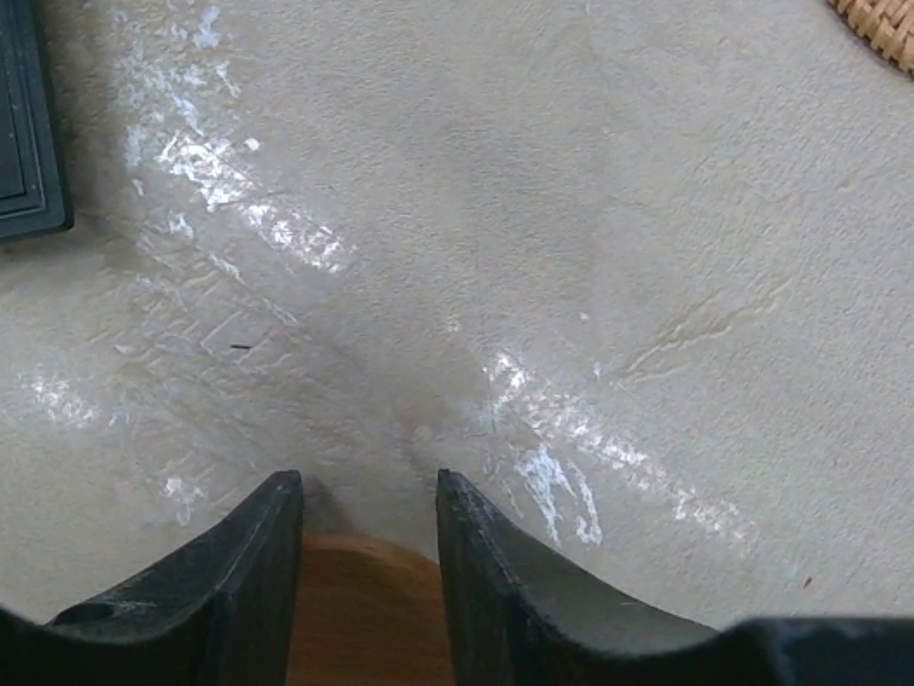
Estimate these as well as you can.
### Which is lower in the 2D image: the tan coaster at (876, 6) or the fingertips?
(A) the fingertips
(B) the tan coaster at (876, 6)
A

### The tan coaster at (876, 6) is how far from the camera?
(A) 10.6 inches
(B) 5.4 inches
B

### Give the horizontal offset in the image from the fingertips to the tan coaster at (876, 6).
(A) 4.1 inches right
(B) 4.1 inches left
A

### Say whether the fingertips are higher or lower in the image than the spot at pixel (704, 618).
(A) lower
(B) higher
B

